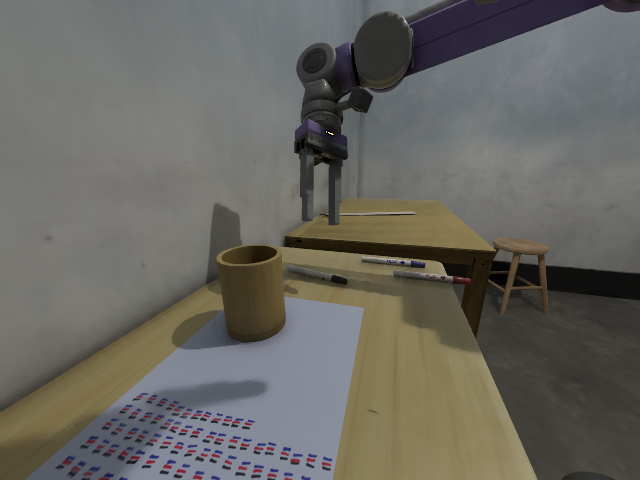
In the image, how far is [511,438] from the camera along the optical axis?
7.56 inches

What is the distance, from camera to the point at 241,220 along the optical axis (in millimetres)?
551

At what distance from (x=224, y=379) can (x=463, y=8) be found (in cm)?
56.3

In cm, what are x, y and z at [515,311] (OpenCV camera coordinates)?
(133.2, 48.7, 164.1)

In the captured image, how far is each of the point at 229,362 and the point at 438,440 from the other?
0.212 meters

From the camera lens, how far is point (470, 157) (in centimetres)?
181.7

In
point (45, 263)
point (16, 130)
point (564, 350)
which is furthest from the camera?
point (564, 350)

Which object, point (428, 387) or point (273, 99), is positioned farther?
point (273, 99)

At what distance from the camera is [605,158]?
159.4 cm

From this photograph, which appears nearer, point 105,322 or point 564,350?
point 105,322

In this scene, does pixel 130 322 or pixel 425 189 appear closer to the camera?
pixel 130 322

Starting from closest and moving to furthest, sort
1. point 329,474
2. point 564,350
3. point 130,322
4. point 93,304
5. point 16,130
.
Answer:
point 329,474 → point 16,130 → point 93,304 → point 130,322 → point 564,350

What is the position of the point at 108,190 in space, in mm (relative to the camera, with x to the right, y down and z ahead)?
(-257, -60, 292)

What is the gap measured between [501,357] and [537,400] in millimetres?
241

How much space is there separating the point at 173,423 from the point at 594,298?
2693 millimetres

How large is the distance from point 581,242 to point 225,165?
2464mm

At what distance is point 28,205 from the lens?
0.753 ft

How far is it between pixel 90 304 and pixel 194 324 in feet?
0.383

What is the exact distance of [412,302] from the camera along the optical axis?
15.15 inches

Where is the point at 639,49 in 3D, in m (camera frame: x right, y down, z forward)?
(1.882, -1.122, 1.418)

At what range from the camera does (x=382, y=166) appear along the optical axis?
79.48 inches

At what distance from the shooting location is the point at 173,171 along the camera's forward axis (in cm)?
37.5

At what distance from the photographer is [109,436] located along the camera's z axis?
197 mm
